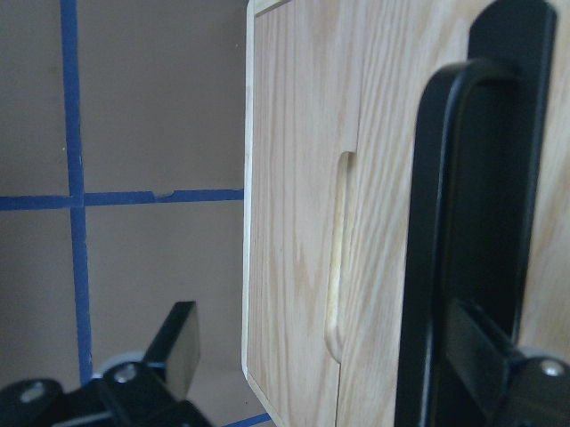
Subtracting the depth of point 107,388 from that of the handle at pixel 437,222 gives four centimetres.
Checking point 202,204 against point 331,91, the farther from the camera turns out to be point 202,204.
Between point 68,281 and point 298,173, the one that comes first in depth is point 298,173.
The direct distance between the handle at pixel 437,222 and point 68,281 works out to twenty-nine centimetres.
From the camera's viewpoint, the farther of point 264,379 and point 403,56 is point 264,379.
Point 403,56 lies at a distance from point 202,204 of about twenty-two centimetres.
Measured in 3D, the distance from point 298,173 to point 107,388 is nineteen centimetres.
